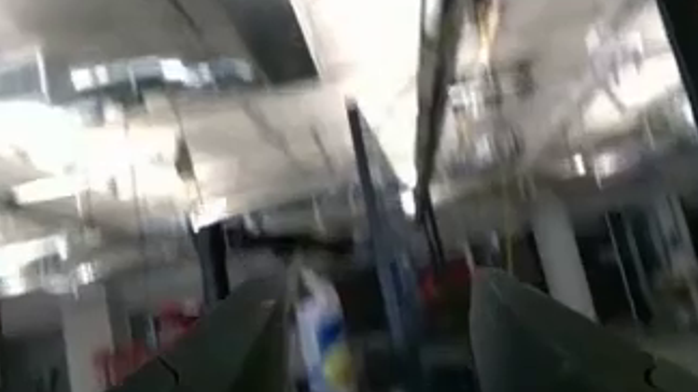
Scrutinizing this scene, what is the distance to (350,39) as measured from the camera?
152.22 inches

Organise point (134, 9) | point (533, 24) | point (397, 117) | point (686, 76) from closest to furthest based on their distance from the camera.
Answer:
point (686, 76) → point (134, 9) → point (533, 24) → point (397, 117)

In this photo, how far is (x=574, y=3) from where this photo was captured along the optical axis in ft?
13.46

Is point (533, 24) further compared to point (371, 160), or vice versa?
point (533, 24)

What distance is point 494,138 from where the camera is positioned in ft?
16.06

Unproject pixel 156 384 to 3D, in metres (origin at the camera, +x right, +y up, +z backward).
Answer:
(-0.019, -0.018, -0.068)

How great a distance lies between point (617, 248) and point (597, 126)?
2.742 feet

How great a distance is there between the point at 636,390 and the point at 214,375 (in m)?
0.04

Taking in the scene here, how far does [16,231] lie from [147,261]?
0.86 meters

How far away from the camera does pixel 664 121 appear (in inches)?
184.03

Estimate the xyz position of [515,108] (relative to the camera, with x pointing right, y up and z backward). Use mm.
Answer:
(1160, 613, -4917)

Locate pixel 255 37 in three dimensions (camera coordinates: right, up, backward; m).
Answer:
(-0.453, 0.762, -3.322)

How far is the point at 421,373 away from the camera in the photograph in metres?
0.63

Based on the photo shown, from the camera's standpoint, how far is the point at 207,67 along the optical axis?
144.53 inches

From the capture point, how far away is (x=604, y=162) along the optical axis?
187.45 inches

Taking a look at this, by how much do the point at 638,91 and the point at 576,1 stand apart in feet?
3.11

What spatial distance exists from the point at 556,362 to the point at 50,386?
4728 mm

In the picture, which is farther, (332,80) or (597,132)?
(597,132)

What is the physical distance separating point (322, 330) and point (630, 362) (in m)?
1.50

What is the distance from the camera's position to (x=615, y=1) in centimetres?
413.2

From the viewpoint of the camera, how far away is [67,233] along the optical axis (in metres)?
4.52

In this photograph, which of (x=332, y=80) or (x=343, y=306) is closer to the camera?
(x=343, y=306)

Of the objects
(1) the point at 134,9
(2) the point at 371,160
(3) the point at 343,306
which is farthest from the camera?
(1) the point at 134,9
